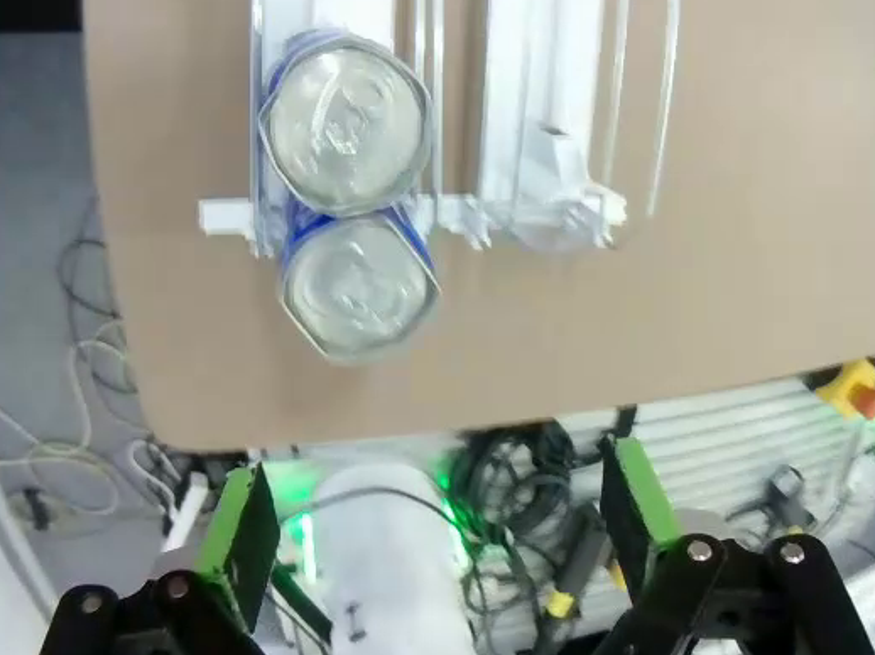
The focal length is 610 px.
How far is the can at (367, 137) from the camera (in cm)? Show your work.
True span ≈ 5.4 cm
Edge pixels: (267, 87), (424, 166)
Apparent span = √((424 - 267)² + (166 - 87)²) = 176 px
Depth = focal length · true span / apparent span = 610 · 5.4 / 176 = 18.7 cm
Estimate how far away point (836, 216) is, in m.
0.411
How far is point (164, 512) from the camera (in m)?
1.507
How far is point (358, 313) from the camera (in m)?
0.204
